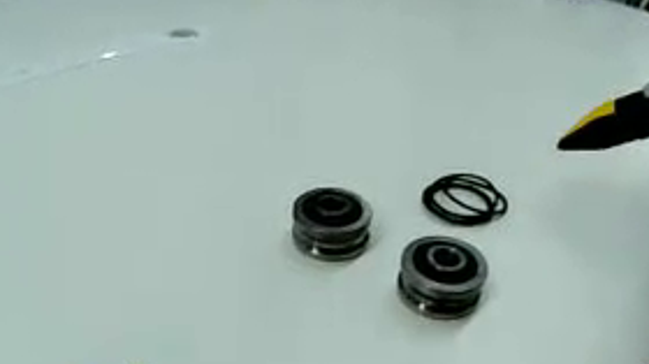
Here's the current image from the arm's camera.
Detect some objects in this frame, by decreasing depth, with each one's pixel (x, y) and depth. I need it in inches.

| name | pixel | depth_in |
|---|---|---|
| metal bearing pulley | [327, 223] | 9.5 |
| metal bearing pulley | [439, 277] | 8.5 |

